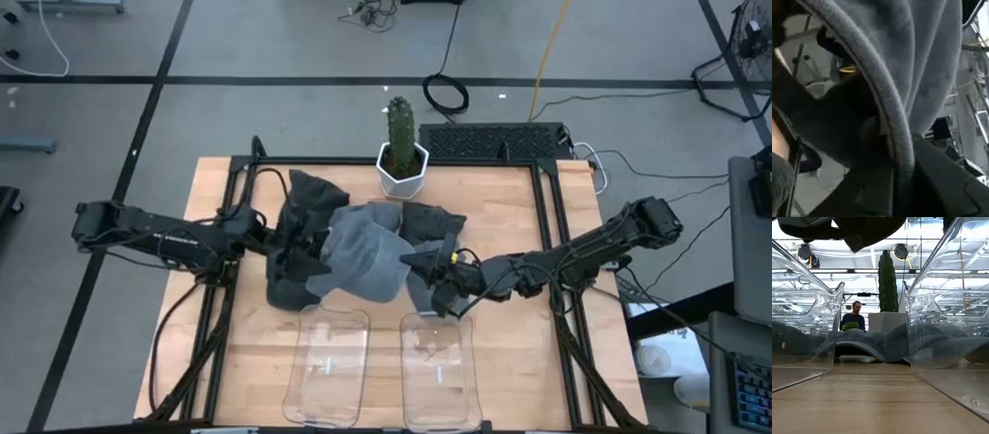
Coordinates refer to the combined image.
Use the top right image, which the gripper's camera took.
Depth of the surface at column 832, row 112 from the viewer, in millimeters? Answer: 121 mm.
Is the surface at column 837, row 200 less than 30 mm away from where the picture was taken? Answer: No.
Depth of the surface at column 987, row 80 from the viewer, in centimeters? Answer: 533.8 cm.
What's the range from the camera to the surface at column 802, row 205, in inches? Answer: 111.3 in.
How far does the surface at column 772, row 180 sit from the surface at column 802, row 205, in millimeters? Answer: 2493 mm.
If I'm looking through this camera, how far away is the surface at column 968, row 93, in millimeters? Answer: 5416 mm.
